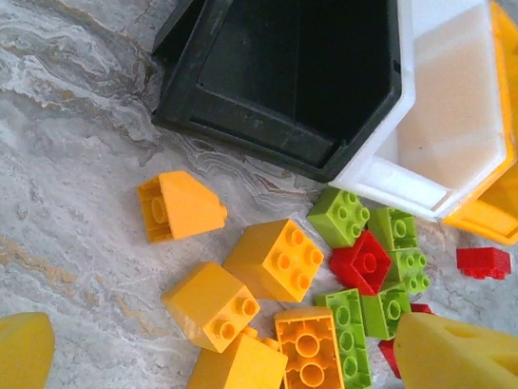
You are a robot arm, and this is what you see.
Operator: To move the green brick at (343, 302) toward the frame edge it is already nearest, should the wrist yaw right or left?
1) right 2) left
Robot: 2
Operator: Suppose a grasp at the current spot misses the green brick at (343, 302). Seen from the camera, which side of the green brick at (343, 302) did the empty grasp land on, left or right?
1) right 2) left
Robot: 2
